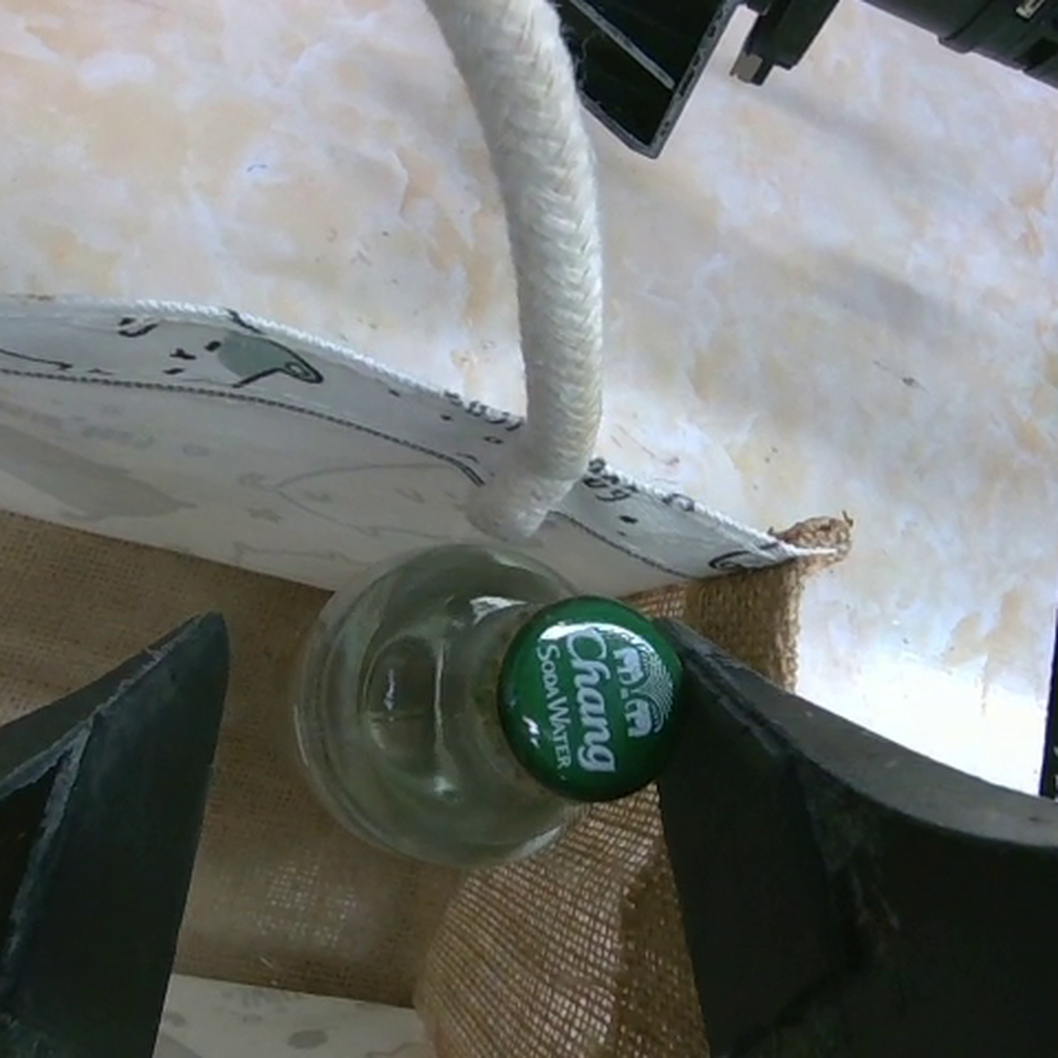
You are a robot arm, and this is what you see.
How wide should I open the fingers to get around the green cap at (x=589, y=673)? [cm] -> 2.4 centimeters.
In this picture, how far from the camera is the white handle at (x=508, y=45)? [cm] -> 7.4 centimeters.
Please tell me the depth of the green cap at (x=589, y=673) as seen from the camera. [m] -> 0.112 meters.
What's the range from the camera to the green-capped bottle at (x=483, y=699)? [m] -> 0.118 meters.
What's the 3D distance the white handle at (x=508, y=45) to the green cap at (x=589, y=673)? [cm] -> 7.3 centimeters.
